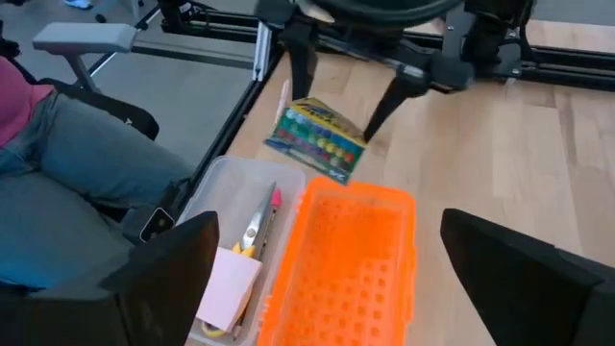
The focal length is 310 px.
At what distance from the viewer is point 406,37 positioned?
1.918 ft

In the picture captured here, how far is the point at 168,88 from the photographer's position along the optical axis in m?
1.899

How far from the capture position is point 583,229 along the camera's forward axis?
14.53 inches

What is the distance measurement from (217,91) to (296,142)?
1730mm

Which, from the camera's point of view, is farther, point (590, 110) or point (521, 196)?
point (590, 110)

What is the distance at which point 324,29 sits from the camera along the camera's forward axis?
0.858 feet

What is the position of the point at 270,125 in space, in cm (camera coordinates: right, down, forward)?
(-5.9, -7.9, 51.1)

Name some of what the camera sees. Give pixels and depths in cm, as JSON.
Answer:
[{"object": "yellow-handled scissors", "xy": [256, 228], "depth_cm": 40.0}]

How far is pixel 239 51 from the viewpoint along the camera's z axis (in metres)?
2.040

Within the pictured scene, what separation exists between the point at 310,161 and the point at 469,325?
24.8 centimetres

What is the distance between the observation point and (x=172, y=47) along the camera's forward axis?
2.170 metres

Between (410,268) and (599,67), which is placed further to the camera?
(599,67)

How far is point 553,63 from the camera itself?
0.521 m

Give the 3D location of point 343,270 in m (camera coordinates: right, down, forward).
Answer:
(0.043, 0.112, 0.361)

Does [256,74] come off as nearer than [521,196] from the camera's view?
No

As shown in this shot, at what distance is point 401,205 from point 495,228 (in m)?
0.314

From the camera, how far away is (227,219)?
41.3 centimetres

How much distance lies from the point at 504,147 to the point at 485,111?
0.076 meters
